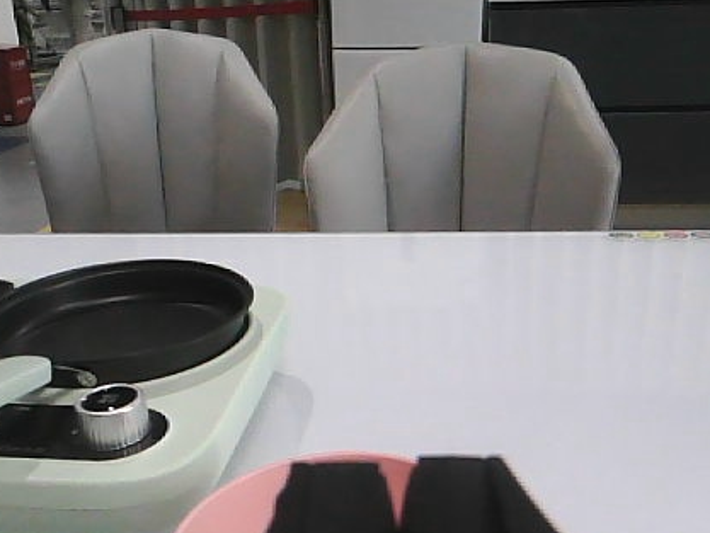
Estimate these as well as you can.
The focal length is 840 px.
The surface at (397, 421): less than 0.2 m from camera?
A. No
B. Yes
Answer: A
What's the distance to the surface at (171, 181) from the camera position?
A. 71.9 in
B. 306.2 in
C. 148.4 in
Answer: A
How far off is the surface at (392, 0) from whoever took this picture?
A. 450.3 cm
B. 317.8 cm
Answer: B
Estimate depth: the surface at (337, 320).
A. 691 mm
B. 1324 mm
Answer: A
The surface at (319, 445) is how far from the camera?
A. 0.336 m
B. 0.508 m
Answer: B
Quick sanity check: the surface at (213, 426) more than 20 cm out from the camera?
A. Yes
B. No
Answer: A
